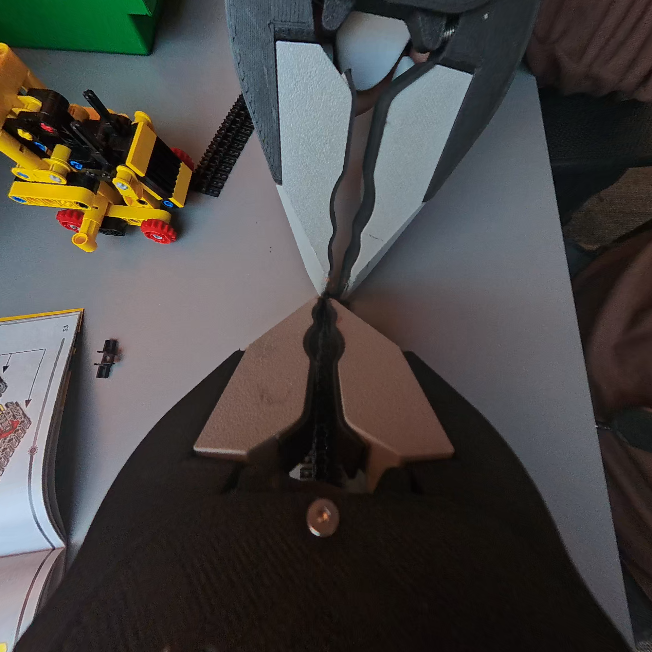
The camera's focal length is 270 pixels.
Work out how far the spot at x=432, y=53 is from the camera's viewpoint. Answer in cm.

Estimated at 9.3 cm.

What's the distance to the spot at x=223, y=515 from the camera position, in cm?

The camera is 5.0 cm from the spot at x=223, y=515.

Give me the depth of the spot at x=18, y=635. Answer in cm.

11.1 cm from the camera.

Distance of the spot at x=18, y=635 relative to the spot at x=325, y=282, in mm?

Around 197 mm, point to point.

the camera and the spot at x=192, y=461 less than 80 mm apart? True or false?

True

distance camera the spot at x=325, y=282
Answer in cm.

I'd estimate 14.3 cm.

